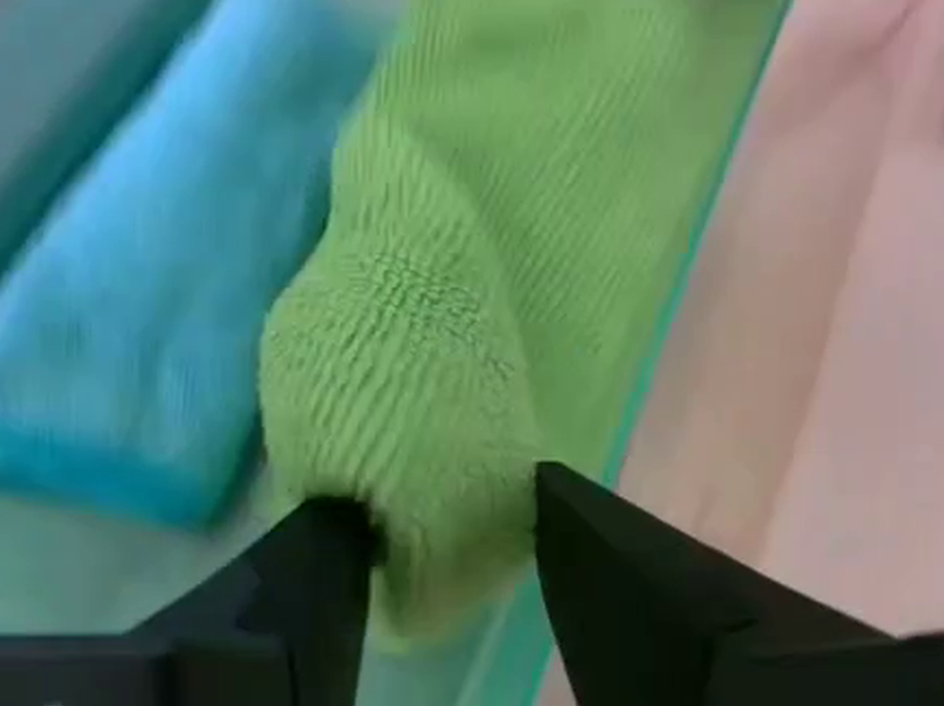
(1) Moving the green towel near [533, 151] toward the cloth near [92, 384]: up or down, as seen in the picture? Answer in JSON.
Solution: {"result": "down"}
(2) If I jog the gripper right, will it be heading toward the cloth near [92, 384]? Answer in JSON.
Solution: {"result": false}
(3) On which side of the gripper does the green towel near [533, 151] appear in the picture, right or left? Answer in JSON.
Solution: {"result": "right"}
